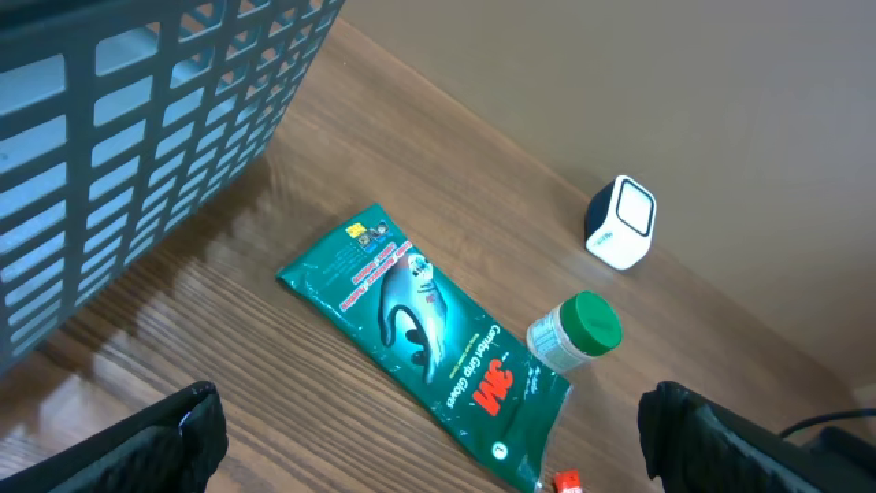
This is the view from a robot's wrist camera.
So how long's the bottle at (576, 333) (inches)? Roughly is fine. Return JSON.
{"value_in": 4}
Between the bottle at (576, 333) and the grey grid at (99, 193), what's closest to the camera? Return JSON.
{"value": "grey grid"}
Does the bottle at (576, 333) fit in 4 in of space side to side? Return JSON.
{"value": true}
